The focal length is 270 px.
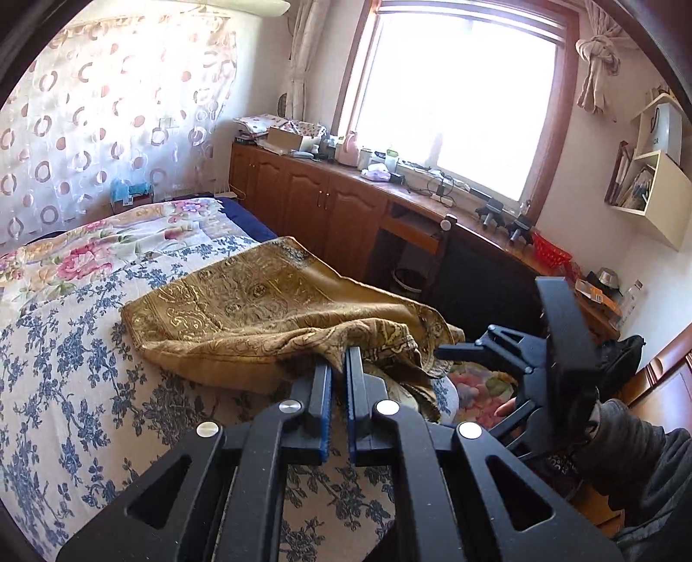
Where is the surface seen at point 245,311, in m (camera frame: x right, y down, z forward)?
(-0.106, 0.022, 0.285)

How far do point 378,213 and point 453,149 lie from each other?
630mm

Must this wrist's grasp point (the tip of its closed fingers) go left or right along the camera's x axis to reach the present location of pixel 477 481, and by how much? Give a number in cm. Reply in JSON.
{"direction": "right", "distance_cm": 3.3}

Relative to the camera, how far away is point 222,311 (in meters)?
0.275

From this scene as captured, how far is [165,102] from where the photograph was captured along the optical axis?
1.109 metres

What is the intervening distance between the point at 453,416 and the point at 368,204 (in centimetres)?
112.8

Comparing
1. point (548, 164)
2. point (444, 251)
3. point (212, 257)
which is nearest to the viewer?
point (212, 257)

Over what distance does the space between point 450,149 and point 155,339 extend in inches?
62.01

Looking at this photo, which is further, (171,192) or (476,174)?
(171,192)

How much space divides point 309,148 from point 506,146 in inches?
45.95

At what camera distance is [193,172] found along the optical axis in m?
1.586

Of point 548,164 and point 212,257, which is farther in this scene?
point 548,164

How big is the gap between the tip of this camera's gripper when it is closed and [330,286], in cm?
19.9

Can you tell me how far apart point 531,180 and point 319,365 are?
1.458 meters

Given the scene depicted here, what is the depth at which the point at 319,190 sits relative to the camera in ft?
4.514

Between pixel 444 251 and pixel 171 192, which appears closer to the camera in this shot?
pixel 444 251

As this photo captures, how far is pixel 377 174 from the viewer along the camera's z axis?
4.196ft

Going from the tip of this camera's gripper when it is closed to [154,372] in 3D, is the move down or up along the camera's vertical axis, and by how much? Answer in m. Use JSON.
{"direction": "down", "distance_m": 0.044}

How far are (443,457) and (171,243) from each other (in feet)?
3.354

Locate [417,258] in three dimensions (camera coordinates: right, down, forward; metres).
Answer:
(0.436, -0.186, 1.471)

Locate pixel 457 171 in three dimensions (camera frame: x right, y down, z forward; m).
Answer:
(0.660, -0.672, 1.298)

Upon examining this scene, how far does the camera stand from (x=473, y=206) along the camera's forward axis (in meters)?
1.212

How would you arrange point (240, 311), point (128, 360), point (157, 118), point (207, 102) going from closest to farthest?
point (128, 360), point (240, 311), point (157, 118), point (207, 102)

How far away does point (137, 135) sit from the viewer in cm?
110.5

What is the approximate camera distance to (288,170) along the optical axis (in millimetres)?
1454

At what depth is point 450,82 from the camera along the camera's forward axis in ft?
3.561

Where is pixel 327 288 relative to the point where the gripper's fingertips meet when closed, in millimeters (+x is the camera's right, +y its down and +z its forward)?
(-15, -38, 193)
